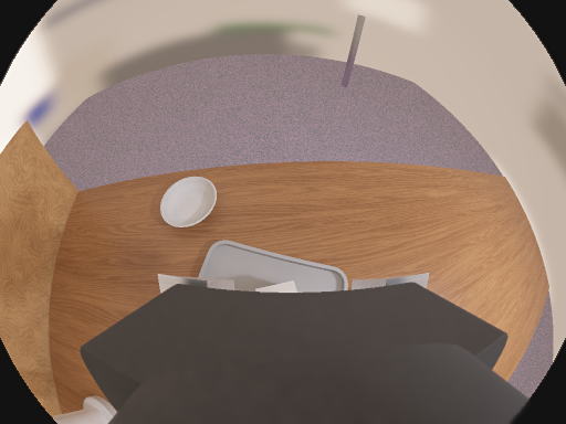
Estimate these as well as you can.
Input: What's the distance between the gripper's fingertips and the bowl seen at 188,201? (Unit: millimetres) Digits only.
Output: 259
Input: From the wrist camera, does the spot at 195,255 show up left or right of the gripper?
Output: left
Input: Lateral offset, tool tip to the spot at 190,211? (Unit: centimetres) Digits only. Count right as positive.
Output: -16.3
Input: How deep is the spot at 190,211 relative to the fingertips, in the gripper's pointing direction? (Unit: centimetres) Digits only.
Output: 17.1
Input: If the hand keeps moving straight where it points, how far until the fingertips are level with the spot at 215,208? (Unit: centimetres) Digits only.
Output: 18.3
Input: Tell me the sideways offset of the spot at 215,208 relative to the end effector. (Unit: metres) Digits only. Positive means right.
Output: -0.123
